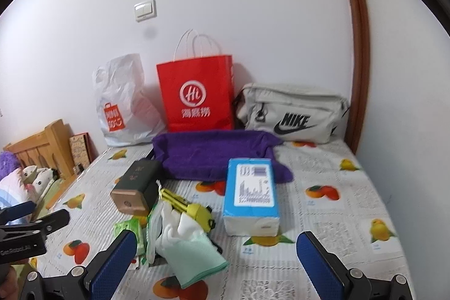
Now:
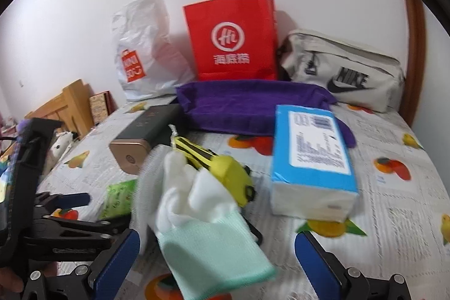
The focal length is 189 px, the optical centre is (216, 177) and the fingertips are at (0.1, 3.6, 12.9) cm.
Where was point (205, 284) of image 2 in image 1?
[190, 275]
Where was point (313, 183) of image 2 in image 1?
[249, 214]
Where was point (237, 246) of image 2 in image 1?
[206, 252]
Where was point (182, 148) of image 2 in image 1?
[166, 198]
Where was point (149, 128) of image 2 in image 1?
[140, 182]
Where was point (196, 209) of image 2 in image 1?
[181, 234]
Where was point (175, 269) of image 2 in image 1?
[173, 267]
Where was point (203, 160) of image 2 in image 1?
[181, 206]
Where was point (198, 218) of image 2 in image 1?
[183, 239]
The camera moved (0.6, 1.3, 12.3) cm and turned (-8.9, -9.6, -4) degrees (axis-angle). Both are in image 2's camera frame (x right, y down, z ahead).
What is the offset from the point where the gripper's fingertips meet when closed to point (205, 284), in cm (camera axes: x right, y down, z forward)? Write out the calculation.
In image 1: (190, 275)
Lens distortion: noticeable, but triangulation still works here
With the camera's turn undone = (190, 275) rotated by (8.9, 9.6, 4) degrees = (217, 239)
Disparity in y = 239 - 284 = -45 px
Pixels from centre = 239 - 177 = 62 px
Depth = (focal length * move down - pixels from centre * move ahead) / disparity = (189 * 1.3 - 62 * 12.3) / (-45) = (245.7 - 762.6) / (-45) = -516.9 / (-45) = 11.5 cm
Right of the camera ~ -0.8 cm
Down from the camera ~ 7.4 cm
From the fingertips = (right, down, depth) - fingertips = (-0.8, 7.4, 11.5) - (0.1, 3.6, 12.9) = (-0.9, 3.8, -1.4) cm
Between the fingers? no
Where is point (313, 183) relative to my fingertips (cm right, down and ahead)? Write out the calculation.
In image 1: (249, 214)
Lens distortion: too large to triangulate
Estimated depth ~ 15.2 cm
Right of the camera ~ 8.6 cm
Down from the camera ~ 0.5 cm
From the fingertips = (right, down, depth) - fingertips = (8.6, 0.5, 15.2) - (0.1, 3.6, 12.9) = (8.5, -3.1, 2.3) cm
Between the fingers? no
